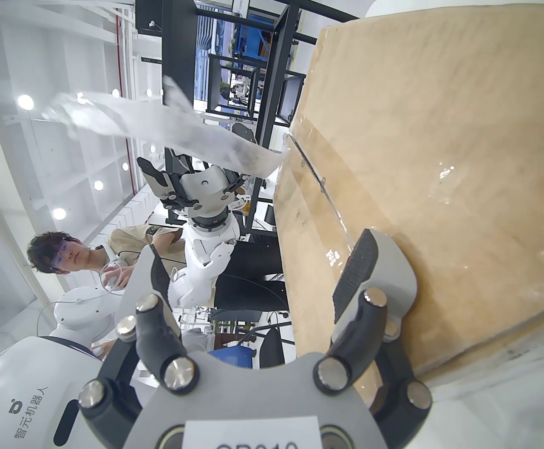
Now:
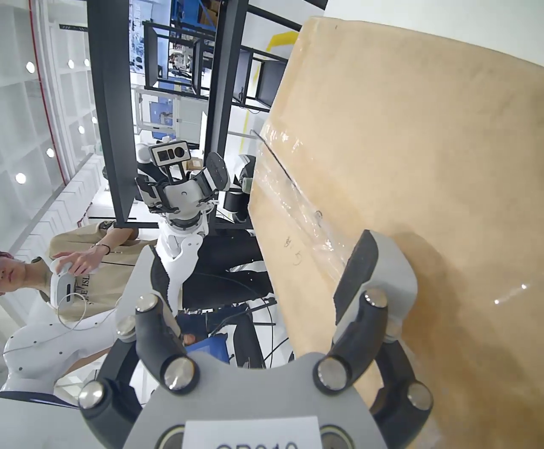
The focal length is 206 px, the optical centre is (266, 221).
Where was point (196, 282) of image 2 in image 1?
[227, 283]
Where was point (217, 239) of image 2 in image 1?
[252, 244]
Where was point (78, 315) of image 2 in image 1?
hidden
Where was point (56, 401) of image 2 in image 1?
[90, 356]
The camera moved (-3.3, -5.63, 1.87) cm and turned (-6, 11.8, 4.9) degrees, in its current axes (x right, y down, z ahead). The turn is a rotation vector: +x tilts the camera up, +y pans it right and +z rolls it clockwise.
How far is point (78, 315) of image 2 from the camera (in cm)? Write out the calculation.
In image 1: hidden, so can't triangulate
Depth ≈ 69.9 cm
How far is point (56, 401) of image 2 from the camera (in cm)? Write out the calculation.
In image 1: (90, 356)
Lens distortion: too large to triangulate
Depth ≈ 32.8 cm
